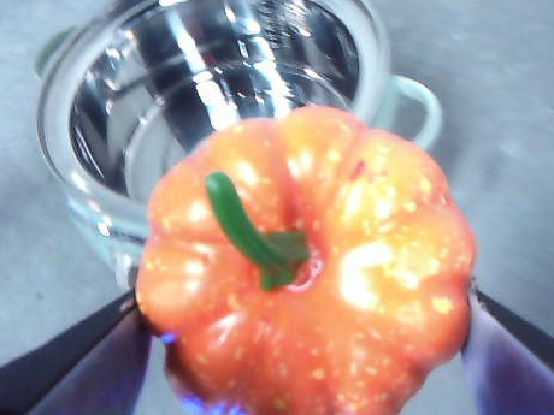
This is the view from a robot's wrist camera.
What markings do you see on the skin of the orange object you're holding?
Small yellow speckles
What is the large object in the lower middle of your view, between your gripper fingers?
A toy pumpkin
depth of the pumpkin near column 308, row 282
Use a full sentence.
The scene depth at the pumpkin near column 308, row 282 is 10.8 cm.
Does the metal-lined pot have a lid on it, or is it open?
Open, no lid
